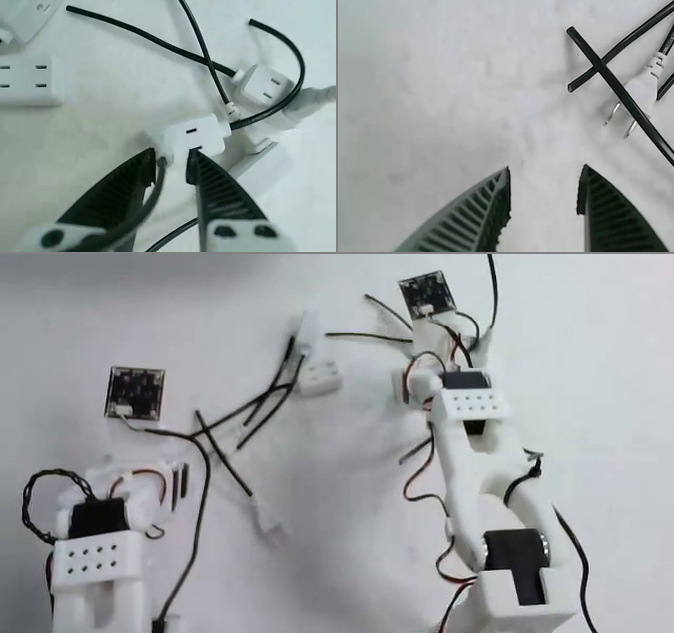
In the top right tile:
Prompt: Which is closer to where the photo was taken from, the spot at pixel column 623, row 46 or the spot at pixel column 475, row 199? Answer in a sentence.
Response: Between the spot at pixel column 623, row 46 and the spot at pixel column 475, row 199, the lens is nearest to the spot at pixel column 475, row 199.

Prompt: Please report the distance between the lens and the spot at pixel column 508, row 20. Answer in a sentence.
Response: In camera coordinates, the spot at pixel column 508, row 20 has a depth of 0.177 m.

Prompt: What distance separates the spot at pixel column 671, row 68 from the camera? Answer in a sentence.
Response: By my estimate, the spot at pixel column 671, row 68 is 0.163 m from the camera.

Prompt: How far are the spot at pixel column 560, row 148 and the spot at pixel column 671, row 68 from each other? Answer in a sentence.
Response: The straight-line distance between the spot at pixel column 560, row 148 and the spot at pixel column 671, row 68 is 0.070 m.

